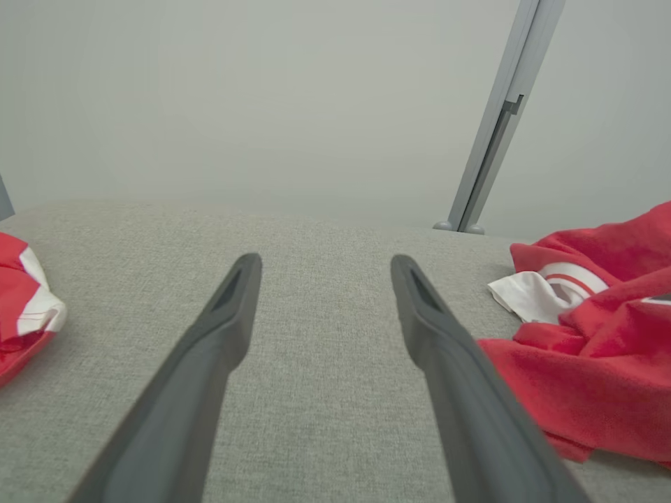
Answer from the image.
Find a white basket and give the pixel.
No white basket in this image
Pixel [534, 199] closer than pixel [84, 327]? (yes/no)
No
Is pixel [577, 66] farther from the camera than the jersey near [644, 327], or is it the other way around?
pixel [577, 66]
How far is pixel [268, 248] from me, looking through this camera? Measure in cm.
33.2
